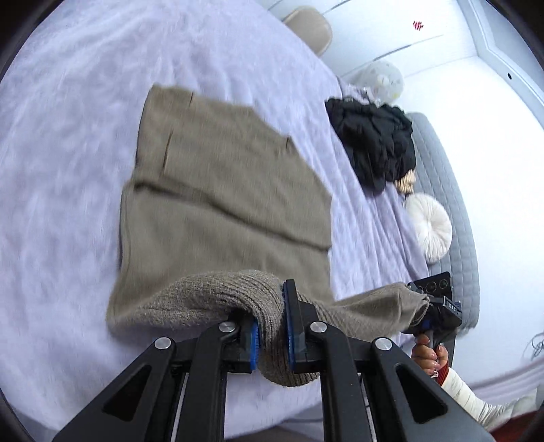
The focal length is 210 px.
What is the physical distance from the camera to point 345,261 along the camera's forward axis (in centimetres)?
54.2

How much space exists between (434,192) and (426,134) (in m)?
0.577

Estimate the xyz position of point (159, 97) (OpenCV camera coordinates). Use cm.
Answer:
(-16.7, -19.8, 22.9)

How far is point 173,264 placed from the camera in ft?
0.723

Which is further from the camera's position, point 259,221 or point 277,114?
point 277,114

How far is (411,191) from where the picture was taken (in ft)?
3.673

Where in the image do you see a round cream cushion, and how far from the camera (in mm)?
(430,228), 907 mm

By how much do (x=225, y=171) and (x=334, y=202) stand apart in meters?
0.360

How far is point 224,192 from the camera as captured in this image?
0.300m

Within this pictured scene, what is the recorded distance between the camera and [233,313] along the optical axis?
0.091m

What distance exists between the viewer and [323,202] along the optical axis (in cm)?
52.1

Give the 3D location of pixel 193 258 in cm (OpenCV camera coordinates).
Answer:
(-9.7, 3.3, 24.3)

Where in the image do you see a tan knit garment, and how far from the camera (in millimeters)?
(221, 190), 296 millimeters

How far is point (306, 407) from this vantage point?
325 mm

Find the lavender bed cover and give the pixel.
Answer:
[68,170]

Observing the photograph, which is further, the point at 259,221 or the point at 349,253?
the point at 349,253

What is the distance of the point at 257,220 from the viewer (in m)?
0.340

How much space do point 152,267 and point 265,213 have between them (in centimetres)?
21.1

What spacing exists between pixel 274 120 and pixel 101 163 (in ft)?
1.257
